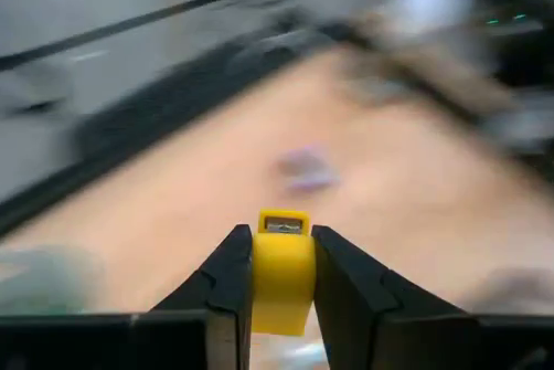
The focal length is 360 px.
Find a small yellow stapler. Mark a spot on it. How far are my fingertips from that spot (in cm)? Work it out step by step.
Where the fingertips would meet: at (278, 237), depth ≈ 11.0 cm
Small yellow stapler: at (283, 270), depth ≈ 9.2 cm
Forward = object depth - fingertip depth = 9.2 - 11.0 = -1.8 cm
Right of the fingertips ≈ -0.1 cm
Down from the fingertips ≈ 0.5 cm
Straight-line distance = √(forward² + right² + down²) = √((-1.8)² + (-0.1)² + 0.5²) = 1.9 cm
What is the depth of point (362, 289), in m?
0.068
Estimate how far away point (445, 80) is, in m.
0.616
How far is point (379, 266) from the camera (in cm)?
7.7
